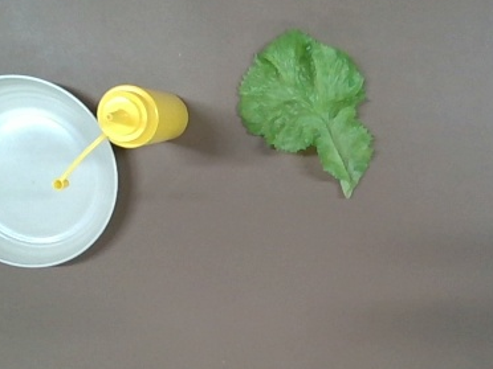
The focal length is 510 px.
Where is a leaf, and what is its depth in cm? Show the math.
Position in the image: (304, 85)
Edge pixels: (254, 63), (372, 142)
Size in pixels = √((372 - 254)² + (142 - 63)²) = 142 px
Real size ≈ 14.2 cm
Distance from the camera = focal length · real size / size in pixels = 510 · 14.2 / 142 = 51.0 cm
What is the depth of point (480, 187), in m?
0.533
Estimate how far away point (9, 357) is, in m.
0.600
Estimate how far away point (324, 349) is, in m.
0.580
